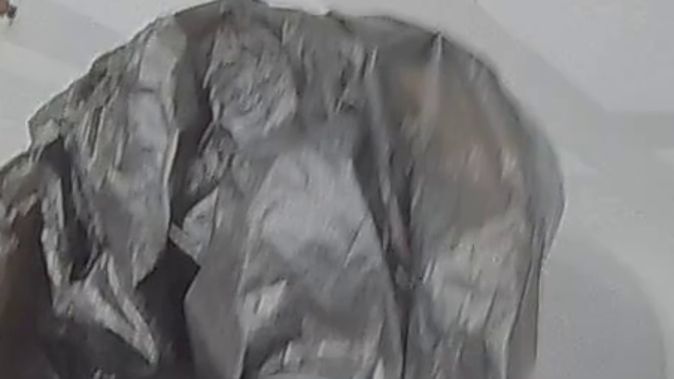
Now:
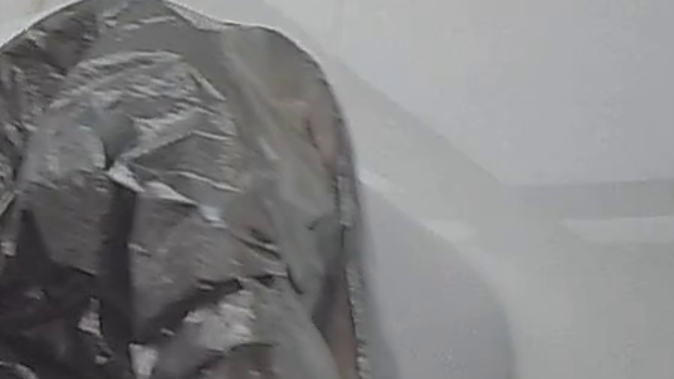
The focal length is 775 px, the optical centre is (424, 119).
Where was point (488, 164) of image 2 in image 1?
[599, 89]
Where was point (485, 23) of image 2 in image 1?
out of view
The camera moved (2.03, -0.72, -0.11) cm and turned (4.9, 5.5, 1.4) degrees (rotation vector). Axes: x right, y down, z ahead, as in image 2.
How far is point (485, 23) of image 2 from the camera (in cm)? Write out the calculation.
Same point in image 1: out of view, so can't triangulate
Depth by eye ≈ 47.2 cm
